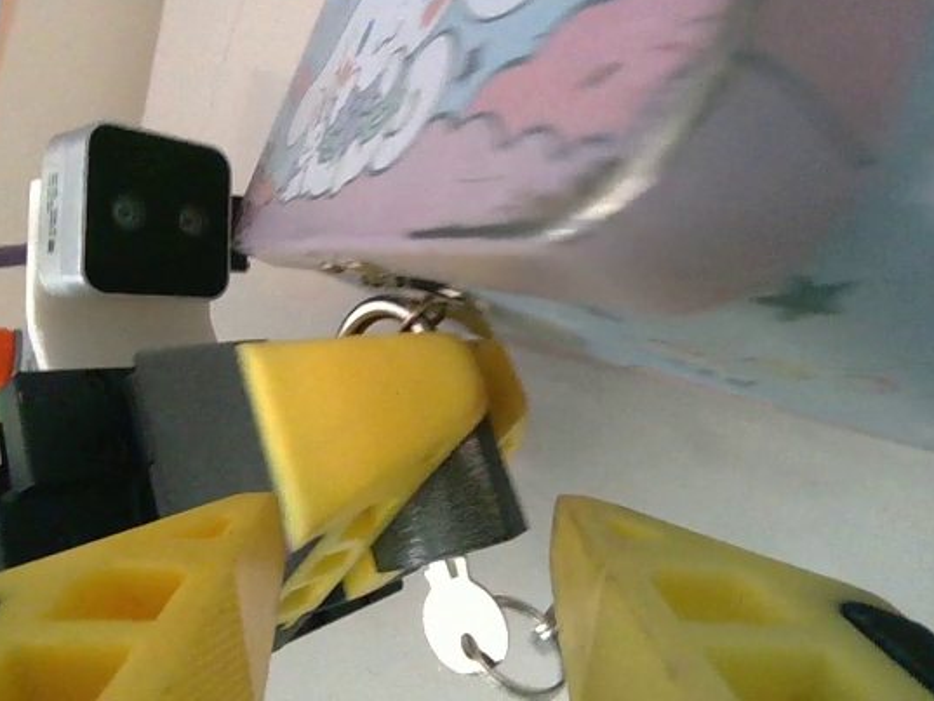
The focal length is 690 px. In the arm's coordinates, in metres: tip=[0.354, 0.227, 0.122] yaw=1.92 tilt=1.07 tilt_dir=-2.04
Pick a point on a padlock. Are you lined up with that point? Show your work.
Padlock: pixel (454, 507)
Going straight down, the gripper lands at: (777, 494)
Error right in the image: about -0.012 m
Error up in the image: about 0.001 m
Image right, in the arm's axes = (cos(yaw), sin(yaw)) = (cos(1.92), sin(1.92)) = (-0.342, 0.940)
Image up, in the arm's axes = (-sin(yaw), cos(yaw)) = (-0.940, -0.342)
Move = error right * image right + error up * image up = -0.012 * (-0.342, 0.940) + 0.001 * (-0.940, -0.342) = (0.003, -0.012) m
Target = tip + move = (0.354, 0.227) + (0.003, -0.012) = (0.357, 0.215) m
Length of the move = sqrt(0.003^2 + (-0.012)^2) = 0.012 m
Lined up (within 0.02 m)? 0.012 < 0.02, so yes
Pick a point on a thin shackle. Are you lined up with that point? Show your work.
Thin shackle: pixel (393, 315)
Going straight down, the gripper lands at: (777, 494)
Error right in the image: about -0.025 m
Error up in the image: about 0.035 m
Image right, in the arm's axes = (cos(yaw), sin(yaw)) = (cos(1.92), sin(1.92)) = (-0.342, 0.940)
Image up, in the arm's axes = (-sin(yaw), cos(yaw)) = (-0.940, -0.342)
Move = error right * image right + error up * image up = -0.025 * (-0.342, 0.940) + 0.035 * (-0.940, -0.342) = (-0.024, -0.035) m
Target = tip + move = (0.354, 0.227) + (-0.024, -0.035) = (0.330, 0.192) m
Length of the move = sqrt((-0.024)^2 + (-0.035)^2) = 0.042 m
Lined up (within 0.02 m)? 0.042 >= 0.02, so no
